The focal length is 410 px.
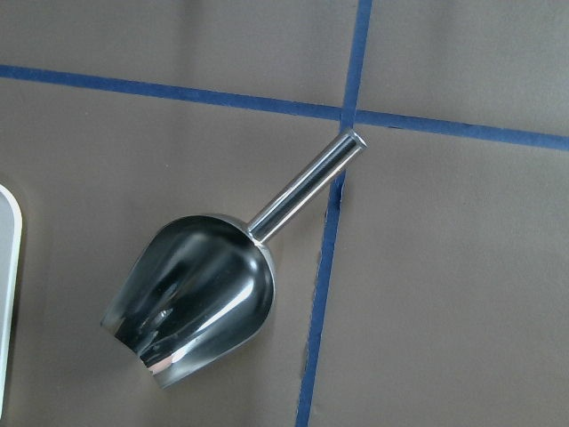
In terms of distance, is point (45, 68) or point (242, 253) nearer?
point (242, 253)

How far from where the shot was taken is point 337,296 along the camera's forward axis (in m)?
0.318

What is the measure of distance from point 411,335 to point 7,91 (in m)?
0.372

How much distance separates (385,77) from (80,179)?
250 mm

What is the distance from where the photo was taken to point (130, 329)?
0.315m

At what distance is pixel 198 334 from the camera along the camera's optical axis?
0.999ft

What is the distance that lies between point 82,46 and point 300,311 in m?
0.269

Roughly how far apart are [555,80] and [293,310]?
258mm

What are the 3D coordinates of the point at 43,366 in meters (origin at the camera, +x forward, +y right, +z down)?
(0.336, -0.199, 0.126)

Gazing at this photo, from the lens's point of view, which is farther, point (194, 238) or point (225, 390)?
point (225, 390)

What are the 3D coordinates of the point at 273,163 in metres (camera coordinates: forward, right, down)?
(0.316, -0.009, -0.038)

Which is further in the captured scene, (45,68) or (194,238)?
(45,68)

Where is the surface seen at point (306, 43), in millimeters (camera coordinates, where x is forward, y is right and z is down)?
(310, 16, -127)

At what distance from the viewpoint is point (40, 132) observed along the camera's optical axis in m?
0.327

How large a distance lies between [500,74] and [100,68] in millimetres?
304

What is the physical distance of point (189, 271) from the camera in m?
0.298

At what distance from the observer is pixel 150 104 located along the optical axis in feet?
1.050

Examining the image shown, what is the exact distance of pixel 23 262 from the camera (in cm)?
33.3

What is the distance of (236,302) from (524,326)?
21.8 cm

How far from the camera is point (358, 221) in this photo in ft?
1.030

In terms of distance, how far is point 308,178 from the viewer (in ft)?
0.867
